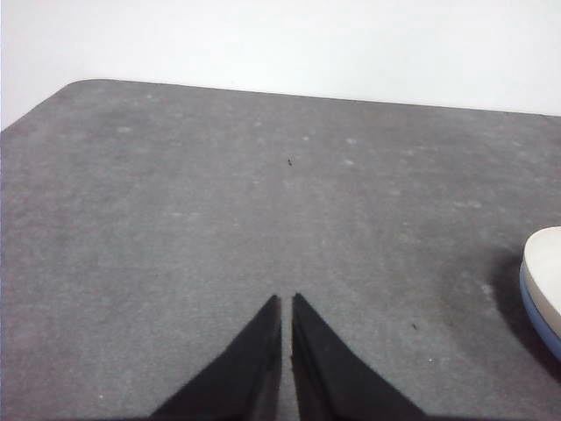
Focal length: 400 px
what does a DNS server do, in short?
It translates domain names into IP addresses.
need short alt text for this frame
Mostly empty grey tabletop, gripper overhead
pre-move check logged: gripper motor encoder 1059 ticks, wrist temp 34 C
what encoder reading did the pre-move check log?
1059 ticks
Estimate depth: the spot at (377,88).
About 728 millimeters.
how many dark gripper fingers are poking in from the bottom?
two
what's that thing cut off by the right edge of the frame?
It's a round white dish, like a plate or shallow bowl, with a blue outer side.
